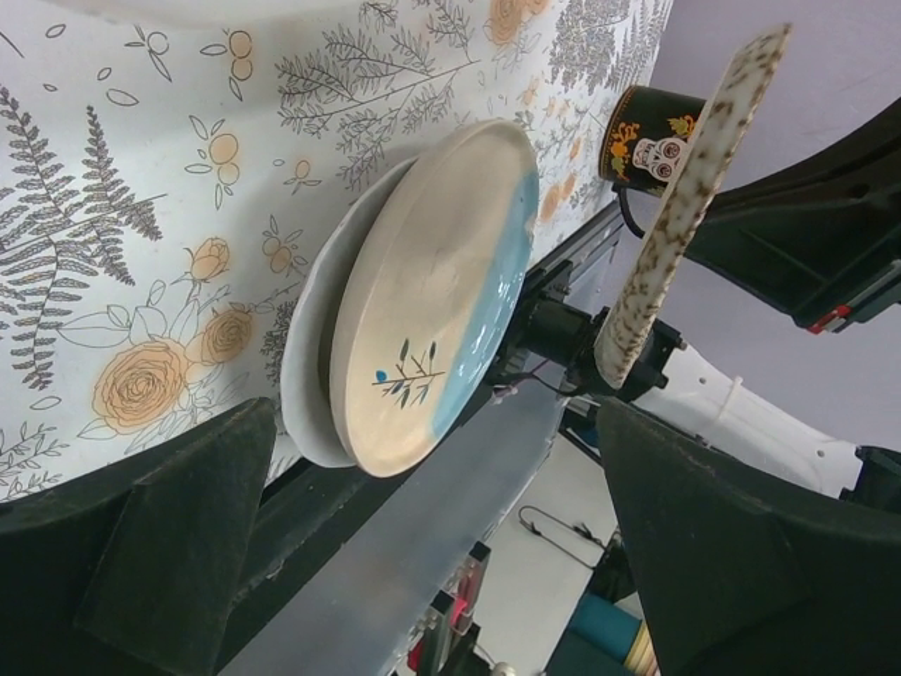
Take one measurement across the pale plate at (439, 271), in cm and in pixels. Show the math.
Actual size: about 18.7 cm
Edge pixels: (360, 467), (501, 122)
Size in pixels = sqrt((501 - 360)^2 + (467 - 122)^2) = 373 px
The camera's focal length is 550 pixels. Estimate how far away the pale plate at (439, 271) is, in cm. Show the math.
Depth = focal length * actual size / size in pixels = 550 * 18.7 / 373 = 27.6 cm
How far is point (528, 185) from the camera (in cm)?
34.9
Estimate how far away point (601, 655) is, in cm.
227.0
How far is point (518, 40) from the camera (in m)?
0.35
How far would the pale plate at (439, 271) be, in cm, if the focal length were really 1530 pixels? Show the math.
Depth = focal length * actual size / size in pixels = 1530 * 18.7 / 373 = 76.7 cm
